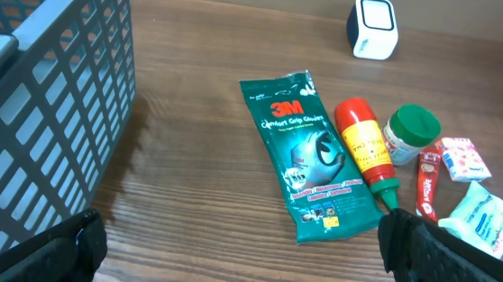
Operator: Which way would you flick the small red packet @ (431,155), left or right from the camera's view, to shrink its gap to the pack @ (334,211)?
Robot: Left
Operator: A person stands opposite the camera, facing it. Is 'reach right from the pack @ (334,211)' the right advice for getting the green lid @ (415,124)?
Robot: No
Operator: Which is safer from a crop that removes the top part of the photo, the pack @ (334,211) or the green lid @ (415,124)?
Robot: The pack
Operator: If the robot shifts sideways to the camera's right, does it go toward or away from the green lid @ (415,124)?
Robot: Toward
